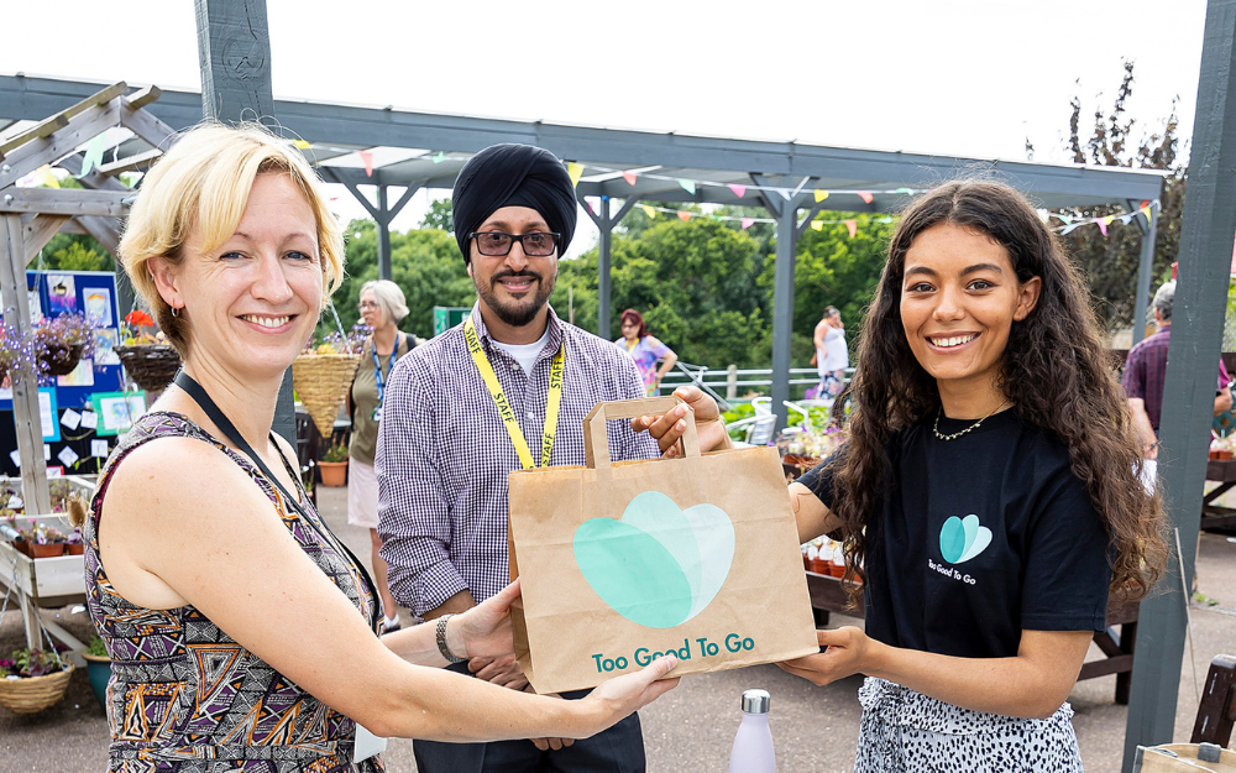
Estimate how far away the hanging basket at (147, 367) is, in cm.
382.8
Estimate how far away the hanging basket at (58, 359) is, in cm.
423.4
